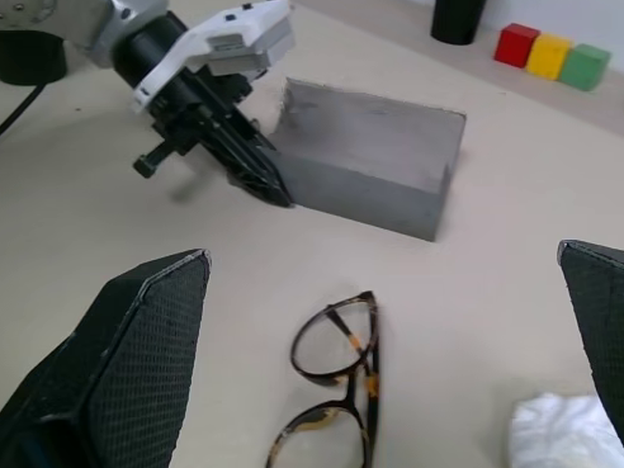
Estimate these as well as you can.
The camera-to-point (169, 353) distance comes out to 80 mm.
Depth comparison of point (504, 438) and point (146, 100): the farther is point (146, 100).
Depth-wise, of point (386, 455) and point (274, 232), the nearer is point (386, 455).
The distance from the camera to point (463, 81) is 572 mm.
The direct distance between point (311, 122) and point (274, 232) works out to 139 mm.
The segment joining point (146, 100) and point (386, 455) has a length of 242 mm.
